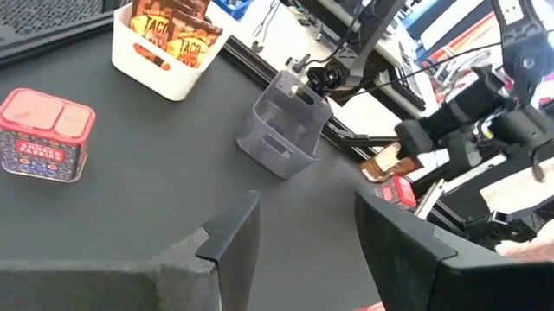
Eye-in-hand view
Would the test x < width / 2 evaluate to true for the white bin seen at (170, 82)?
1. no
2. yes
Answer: 2
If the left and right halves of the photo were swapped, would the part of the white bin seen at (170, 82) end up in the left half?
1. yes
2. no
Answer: 2
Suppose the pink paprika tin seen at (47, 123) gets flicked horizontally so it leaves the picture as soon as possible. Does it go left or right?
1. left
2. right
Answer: 1
